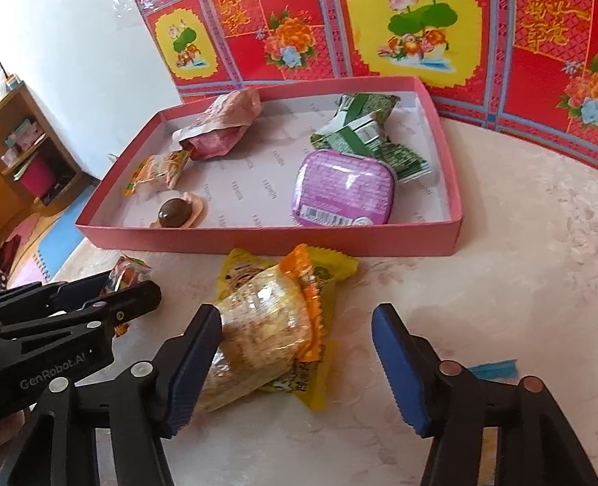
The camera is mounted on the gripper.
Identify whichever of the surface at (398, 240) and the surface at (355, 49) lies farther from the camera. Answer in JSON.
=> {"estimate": "surface at (355, 49)"}
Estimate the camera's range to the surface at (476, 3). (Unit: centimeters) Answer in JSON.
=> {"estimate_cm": 13.9}
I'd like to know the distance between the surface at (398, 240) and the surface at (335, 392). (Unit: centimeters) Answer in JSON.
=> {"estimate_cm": 8.1}
